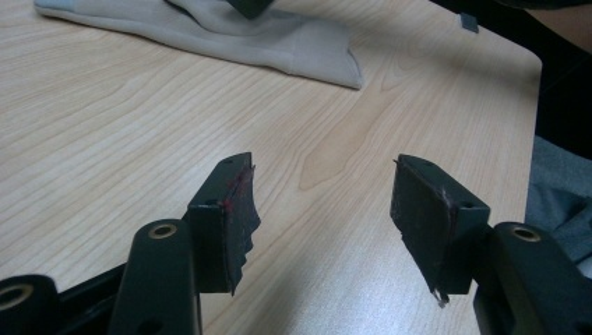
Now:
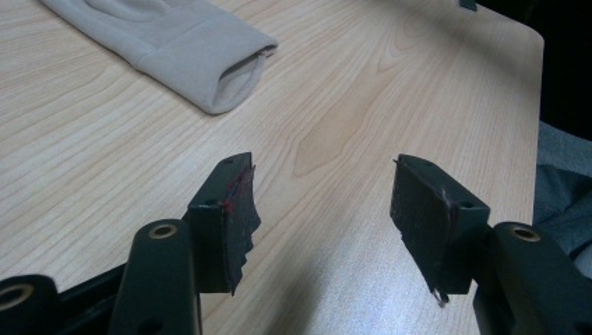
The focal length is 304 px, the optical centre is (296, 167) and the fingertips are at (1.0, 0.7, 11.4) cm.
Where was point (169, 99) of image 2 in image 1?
[185, 112]
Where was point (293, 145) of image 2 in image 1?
[300, 160]
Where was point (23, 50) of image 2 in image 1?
[52, 61]
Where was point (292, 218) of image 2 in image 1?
[297, 229]
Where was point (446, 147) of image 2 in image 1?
[443, 165]
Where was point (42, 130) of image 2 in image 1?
[69, 138]
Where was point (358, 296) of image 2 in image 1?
[355, 304]
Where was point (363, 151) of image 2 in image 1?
[365, 167]
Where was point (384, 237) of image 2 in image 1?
[382, 250]
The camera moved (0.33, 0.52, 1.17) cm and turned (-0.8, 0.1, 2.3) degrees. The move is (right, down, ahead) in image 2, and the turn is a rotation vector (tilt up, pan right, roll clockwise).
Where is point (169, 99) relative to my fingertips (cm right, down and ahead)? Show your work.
In image 1: (185, 112)
Lens distortion: small
Corrected for the turn = (185, 112) rotated by (0.8, -0.1, -2.3) degrees = (182, 112)
Parallax in x = 182 - 169 = 13 px
Pixels from centre = 182 - 296 = -114 px
Depth = (focal length · move right - pixels from centre · move ahead) / parallax = (304 · 0.33 - (-114) · 1.17) / 13 = (100.32 - (-133.38)) / 13 = 233.7 / 13 = 18.0 cm
Right of the camera = (x - centre x) · depth / focal length = (169 - 296) · 18.0 / 304 = -7.5 cm
Down from the camera = (y - centre y) · depth / focal length = (99 - 167) · 18.0 / 304 = -4.0 cm
Offset = (right, down, depth) - fingertips = (-7.5, -4.0, 18.0) - (1.0, 0.7, 11.4) = (-8.5, -4.7, 6.6) cm
If I closed now, would that point be between the fingertips? no
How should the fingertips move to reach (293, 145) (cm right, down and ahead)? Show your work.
In image 1: (300, 160)
Lens distortion: small, but the shift is too small to rely on once the turn is undone
Estimated depth ≈ 17.3 cm
Right of the camera = (x - centre x) · depth / focal length = (293 - 296) · 17.3 / 304 = -0.2 cm
Down from the camera = (y - centre y) · depth / focal length = (145 - 167) · 17.3 / 304 = -1.3 cm
Offset = (right, down, depth) - fingertips = (-0.2, -1.3, 17.3) - (1.0, 0.7, 11.4) = (-1.2, -2.0, 5.9) cm
If I closed now, would that point be between the fingertips? no
